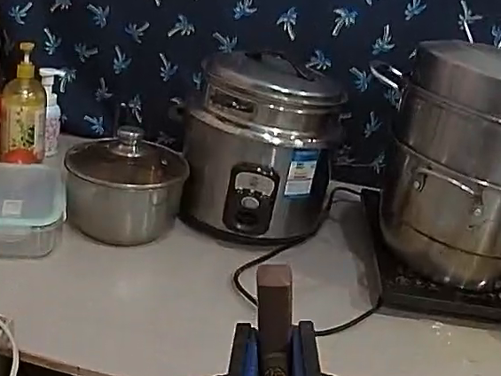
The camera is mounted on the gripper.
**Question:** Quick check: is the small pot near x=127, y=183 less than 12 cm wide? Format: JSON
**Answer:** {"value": false}

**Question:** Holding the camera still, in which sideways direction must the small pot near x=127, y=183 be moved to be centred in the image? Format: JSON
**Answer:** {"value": "right"}

